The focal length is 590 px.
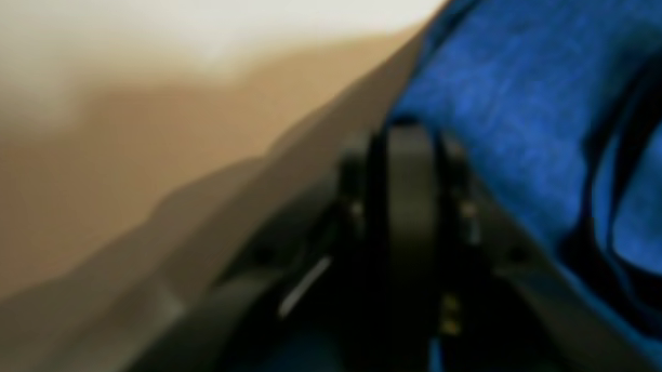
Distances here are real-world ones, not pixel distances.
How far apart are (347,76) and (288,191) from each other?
3.2 centimetres

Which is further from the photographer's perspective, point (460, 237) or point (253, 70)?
point (253, 70)

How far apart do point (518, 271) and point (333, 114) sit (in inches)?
2.98

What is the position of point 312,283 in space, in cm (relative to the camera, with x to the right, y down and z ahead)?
(-0.2, 1.4, 8.4)

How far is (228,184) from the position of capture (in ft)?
0.46

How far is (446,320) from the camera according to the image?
100 millimetres

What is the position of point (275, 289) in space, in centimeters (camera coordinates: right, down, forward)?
(-0.7, 1.4, 8.1)

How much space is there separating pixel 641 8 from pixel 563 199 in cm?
6.1

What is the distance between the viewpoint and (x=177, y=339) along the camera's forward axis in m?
0.07

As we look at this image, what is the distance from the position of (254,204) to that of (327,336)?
0.06m

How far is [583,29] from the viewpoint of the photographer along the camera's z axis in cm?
15.4

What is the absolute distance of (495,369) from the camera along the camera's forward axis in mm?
83

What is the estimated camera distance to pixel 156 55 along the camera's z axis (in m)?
0.14

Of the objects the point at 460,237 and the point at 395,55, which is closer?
the point at 460,237

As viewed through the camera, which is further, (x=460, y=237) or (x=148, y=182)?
(x=148, y=182)

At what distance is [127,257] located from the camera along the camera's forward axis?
0.14m

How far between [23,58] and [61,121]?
0.02 metres

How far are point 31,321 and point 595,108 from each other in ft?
0.48

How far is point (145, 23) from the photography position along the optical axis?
141mm

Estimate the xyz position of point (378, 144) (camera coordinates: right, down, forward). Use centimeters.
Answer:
(1.0, -0.8, 11.6)

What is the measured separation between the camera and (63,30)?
0.14 metres
